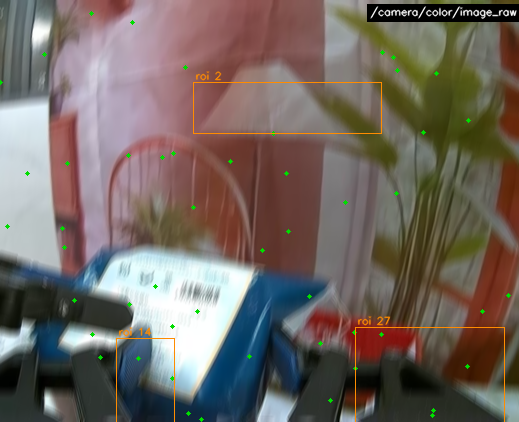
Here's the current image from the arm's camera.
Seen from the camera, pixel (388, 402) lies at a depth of 61 mm.
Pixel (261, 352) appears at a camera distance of 127 mm.
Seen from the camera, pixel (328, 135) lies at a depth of 483 mm.
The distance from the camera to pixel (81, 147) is 769 mm.
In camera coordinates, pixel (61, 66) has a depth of 775 mm.
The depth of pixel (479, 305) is 417 mm.
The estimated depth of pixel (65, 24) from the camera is 748 mm.
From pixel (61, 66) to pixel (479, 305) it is 1127 mm.
